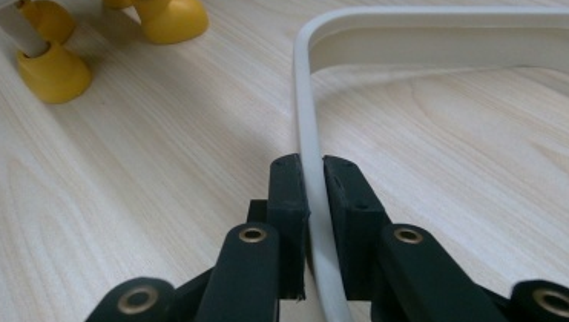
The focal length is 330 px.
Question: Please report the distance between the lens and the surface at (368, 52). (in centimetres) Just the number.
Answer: 19.0

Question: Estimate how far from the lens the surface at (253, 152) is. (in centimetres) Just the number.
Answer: 17.3

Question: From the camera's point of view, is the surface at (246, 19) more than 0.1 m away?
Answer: yes

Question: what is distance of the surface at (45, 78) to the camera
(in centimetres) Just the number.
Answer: 19.0

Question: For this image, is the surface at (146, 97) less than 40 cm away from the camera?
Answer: yes

